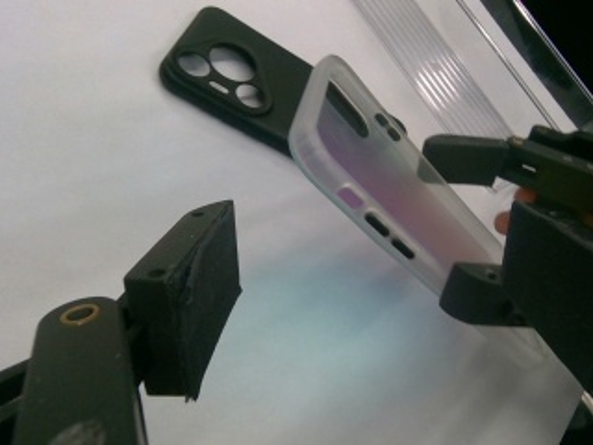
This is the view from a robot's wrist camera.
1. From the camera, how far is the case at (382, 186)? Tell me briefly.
Looks like 6.2 inches.
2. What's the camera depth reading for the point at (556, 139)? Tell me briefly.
7.6 inches or so.
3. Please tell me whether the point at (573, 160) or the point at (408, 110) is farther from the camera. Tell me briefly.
The point at (408, 110) is the farther one.
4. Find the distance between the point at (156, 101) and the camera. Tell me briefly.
Looks like 9.0 inches.
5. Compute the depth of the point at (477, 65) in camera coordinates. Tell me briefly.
That's 15.6 inches.
